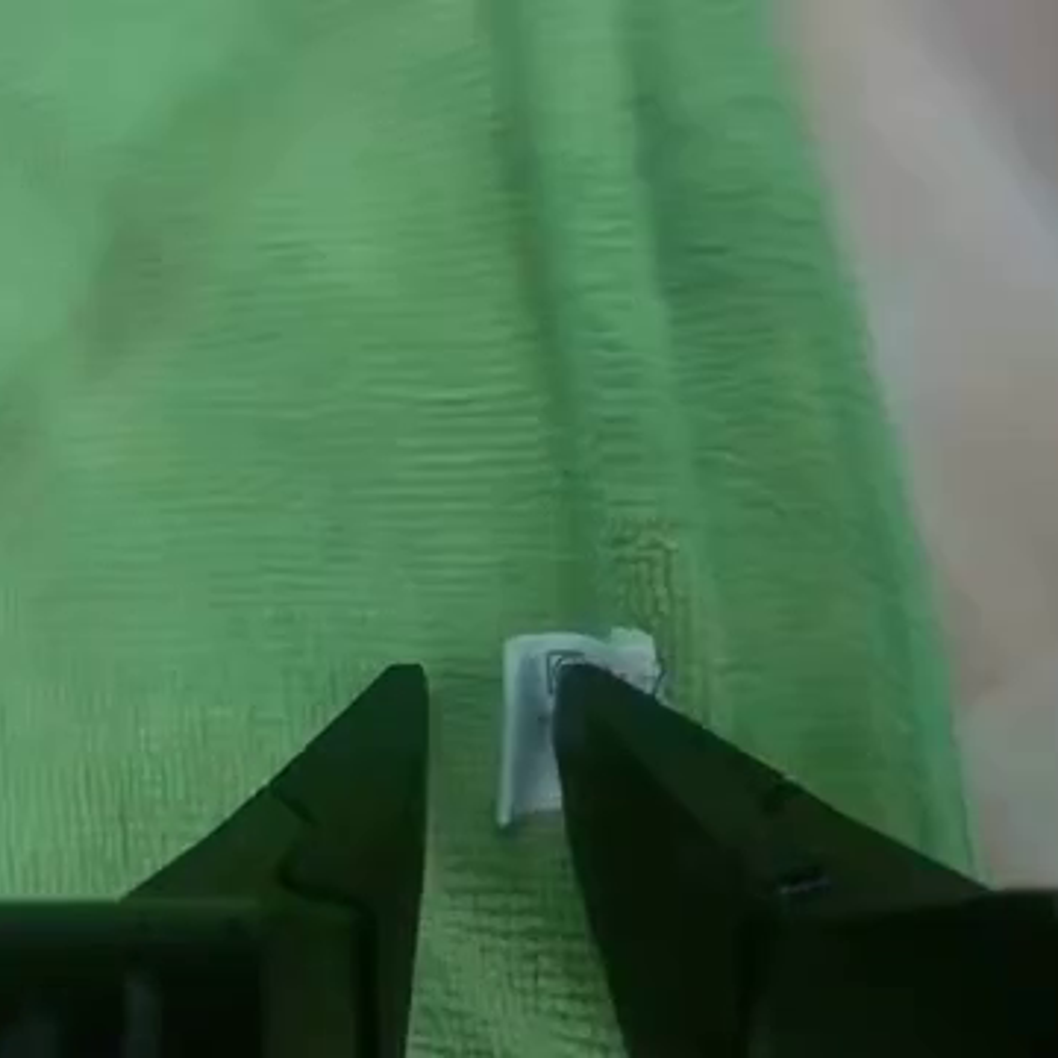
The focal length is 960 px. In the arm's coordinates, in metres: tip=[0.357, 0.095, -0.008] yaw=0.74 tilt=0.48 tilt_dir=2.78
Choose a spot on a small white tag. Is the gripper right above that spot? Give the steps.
Small white tag: at (536, 650)
Spot straight below the gripper: (500, 689)
Offset right in the picture ≈ 0.005 m
Offset up in the picture ≈ 0.005 m
Picture right, in the arm's axes = (cos(yaw), sin(yaw)) = (cos(0.74), sin(0.74)) = (0.738, 0.674)
Picture up, in the arm's axes = (-sin(yaw), cos(yaw)) = (-0.674, 0.738)
Move = offset right · picture right + offset up · picture up = 0.005 · (0.738, 0.674) + 0.005 · (-0.674, 0.738) = (0.000, 0.007) m
Target = tip + move = (0.357, 0.095) + (0.000, 0.007) = (0.357, 0.102) m
Length of the move = √(0.000² + 0.007²) = 0.007 m
Lined up (within 0.02 m)? 0.007 < 0.02, so yes
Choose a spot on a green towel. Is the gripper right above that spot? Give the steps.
Green towel: at (107, 365)
Spot straight below the gripper: (500, 689)
Offset right in the picture ≈ -0.054 m
Offset up in the picture ≈ 0.042 m
Picture right, in the arm's axes = (cos(yaw), sin(yaw)) = (cos(0.74), sin(0.74)) = (0.738, 0.674)
Picture up, in the arm's axes = (-sin(yaw), cos(yaw)) = (-0.674, 0.738)
Move = offset right · picture right + offset up · picture up = -0.054 · (0.738, 0.674) + 0.042 · (-0.674, 0.738) = (-0.068, -0.005) m
Target = tip + move = (0.357, 0.095) + (-0.068, -0.005) = (0.289, 0.090) m
Length of the move = √((-0.068)² + (-0.005)²) = 0.068 m
Lined up (within 0.02 m)? 0.068 ≥ 0.02, so no
